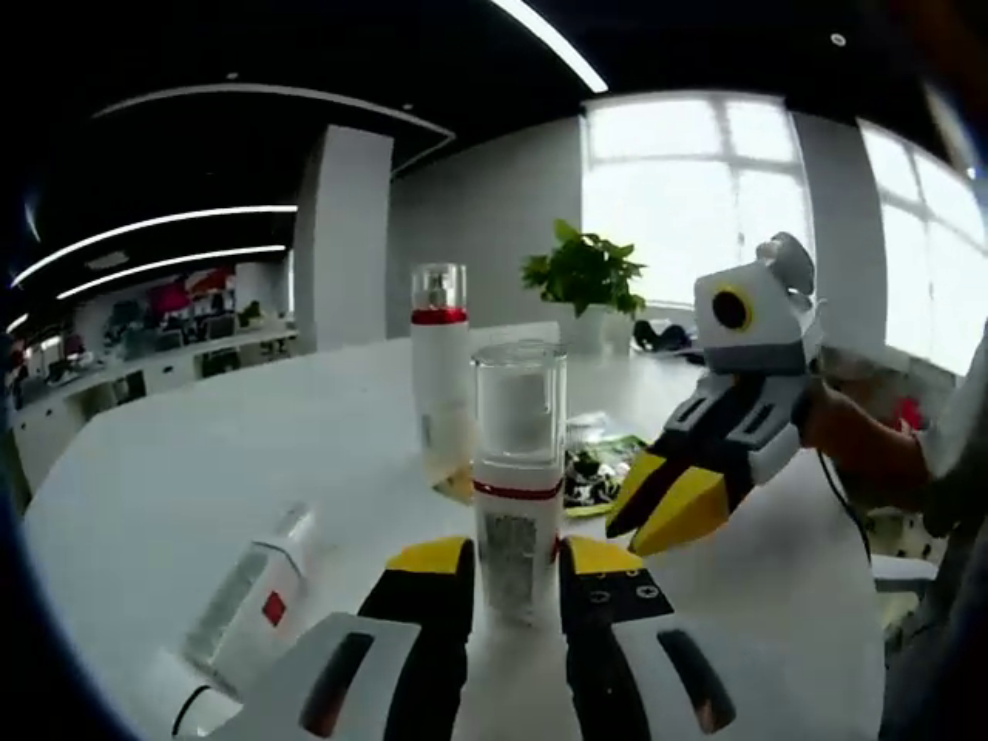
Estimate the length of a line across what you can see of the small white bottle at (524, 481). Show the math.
True span ≈ 2.6 cm
Edges: (474, 481), (560, 482)
Span in the image = sqrt((560 - 474)^2 + (482 - 481)^2) = 86 px
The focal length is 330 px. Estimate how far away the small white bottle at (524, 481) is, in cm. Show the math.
Depth = focal length * true span / span in the image = 330 * 2.6 / 86 = 10.0 cm
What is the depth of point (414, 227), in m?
3.212
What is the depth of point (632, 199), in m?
1.997
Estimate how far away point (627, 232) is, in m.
2.092
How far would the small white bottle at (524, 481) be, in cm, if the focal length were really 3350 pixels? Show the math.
Depth = focal length * true span / span in the image = 3350 * 2.6 / 86 = 101.3 cm
